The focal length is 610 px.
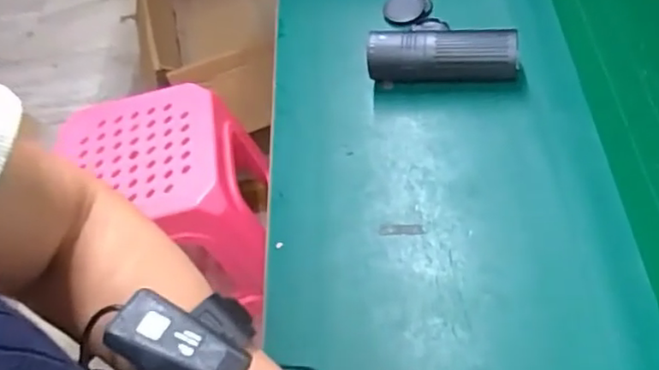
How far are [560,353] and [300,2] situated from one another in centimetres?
54.2

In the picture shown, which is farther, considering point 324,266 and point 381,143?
point 381,143

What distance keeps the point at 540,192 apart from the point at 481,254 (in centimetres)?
9.5

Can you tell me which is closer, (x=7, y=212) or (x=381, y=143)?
(x=7, y=212)

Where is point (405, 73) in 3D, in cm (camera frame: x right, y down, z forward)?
(8.5, -12.4, 66.2)

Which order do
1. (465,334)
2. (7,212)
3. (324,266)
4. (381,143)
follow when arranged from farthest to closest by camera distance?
(381,143) > (324,266) > (465,334) > (7,212)

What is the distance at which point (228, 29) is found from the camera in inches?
70.92

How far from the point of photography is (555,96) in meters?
0.65

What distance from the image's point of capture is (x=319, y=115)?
2.263 feet

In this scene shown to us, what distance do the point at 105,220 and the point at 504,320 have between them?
13.57 inches

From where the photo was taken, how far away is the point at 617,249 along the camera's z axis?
0.55 m

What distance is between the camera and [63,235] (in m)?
0.34

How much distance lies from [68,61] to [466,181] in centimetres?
174.5

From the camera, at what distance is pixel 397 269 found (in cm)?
57.3

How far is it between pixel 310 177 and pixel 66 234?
0.33 meters

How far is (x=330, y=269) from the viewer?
1.923 feet

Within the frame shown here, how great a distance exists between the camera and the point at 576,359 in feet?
1.65

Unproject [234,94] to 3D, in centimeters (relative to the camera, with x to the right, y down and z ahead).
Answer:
(-21.0, -20.5, 138.1)

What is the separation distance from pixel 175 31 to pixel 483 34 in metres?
1.32

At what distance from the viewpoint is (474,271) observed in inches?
21.83

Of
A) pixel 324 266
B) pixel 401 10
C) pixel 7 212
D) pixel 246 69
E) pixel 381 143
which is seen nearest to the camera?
pixel 7 212

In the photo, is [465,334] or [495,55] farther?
[495,55]

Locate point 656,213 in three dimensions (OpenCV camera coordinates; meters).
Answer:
(0.333, 0.029, 0.591)
